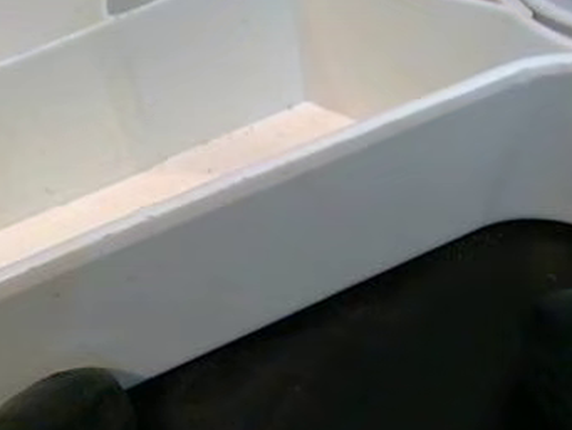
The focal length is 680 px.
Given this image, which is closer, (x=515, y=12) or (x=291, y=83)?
(x=515, y=12)

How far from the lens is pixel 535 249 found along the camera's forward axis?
11.4cm

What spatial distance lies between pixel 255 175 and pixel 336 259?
0.024 m

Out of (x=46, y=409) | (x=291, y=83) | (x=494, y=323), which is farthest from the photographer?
(x=291, y=83)

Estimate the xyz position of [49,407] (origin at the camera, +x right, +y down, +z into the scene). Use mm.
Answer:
(-28, 23, 77)

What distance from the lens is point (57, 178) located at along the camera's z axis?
14.1cm

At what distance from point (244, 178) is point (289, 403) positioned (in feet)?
0.122

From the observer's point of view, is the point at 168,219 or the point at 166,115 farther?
the point at 166,115

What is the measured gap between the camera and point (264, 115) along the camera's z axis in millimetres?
156

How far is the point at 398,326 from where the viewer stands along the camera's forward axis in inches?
4.28

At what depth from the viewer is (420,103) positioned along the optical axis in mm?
89

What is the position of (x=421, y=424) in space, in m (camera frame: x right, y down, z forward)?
(0.020, 0.031, 0.097)

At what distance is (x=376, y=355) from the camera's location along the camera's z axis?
10.6cm

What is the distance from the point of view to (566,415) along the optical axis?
85mm

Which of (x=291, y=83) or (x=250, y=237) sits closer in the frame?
(x=250, y=237)

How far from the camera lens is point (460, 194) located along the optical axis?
107mm

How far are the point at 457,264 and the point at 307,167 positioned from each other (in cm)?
4.1

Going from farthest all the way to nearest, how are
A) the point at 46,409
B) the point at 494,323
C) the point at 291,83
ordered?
the point at 291,83, the point at 494,323, the point at 46,409

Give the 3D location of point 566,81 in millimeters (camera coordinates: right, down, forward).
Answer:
(39, -18, 96)

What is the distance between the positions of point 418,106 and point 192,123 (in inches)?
2.79

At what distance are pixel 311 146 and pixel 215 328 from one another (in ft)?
0.103

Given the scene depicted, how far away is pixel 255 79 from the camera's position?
0.151 m
